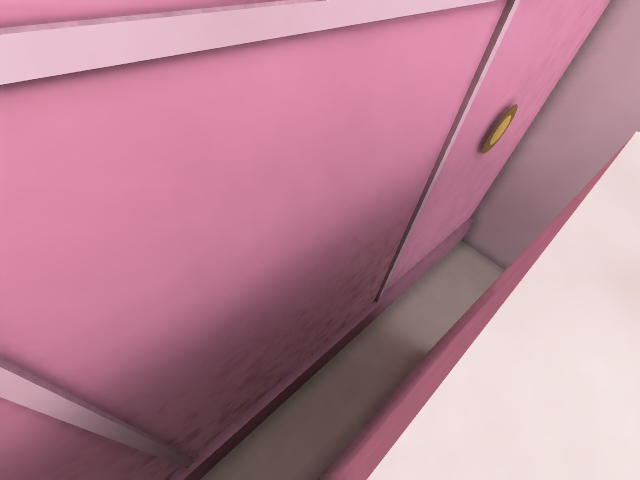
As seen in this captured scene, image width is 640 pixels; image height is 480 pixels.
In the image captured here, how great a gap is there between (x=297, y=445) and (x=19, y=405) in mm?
667

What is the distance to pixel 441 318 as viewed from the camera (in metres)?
1.02

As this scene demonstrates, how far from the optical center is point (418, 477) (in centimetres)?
13.3

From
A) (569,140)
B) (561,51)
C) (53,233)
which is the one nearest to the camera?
(53,233)

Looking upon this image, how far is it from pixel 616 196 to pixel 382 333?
0.77 m

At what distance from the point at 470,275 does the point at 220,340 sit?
103.3 cm

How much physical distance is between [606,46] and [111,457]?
123.5 cm

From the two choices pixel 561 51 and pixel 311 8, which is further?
pixel 561 51

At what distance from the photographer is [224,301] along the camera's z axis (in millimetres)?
345

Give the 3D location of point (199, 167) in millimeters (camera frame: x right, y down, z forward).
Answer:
(-85, -51, 215)

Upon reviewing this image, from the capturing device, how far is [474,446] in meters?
0.14

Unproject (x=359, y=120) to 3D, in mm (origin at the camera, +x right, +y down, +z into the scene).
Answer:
(40, -122, 311)

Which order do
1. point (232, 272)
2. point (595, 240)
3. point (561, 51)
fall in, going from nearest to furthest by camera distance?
point (595, 240) → point (232, 272) → point (561, 51)

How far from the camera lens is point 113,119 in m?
0.16

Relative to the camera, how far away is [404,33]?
0.28 meters

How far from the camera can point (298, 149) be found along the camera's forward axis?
274 millimetres

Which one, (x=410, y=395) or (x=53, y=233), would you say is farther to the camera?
(x=410, y=395)

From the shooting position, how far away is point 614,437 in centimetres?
15.0

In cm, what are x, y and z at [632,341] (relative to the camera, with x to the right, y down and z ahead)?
(19.2, 6.2, 18.6)

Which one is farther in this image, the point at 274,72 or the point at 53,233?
the point at 274,72

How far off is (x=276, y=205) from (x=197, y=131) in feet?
0.38

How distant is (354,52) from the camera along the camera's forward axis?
24.9 cm

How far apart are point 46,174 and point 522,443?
0.27 m
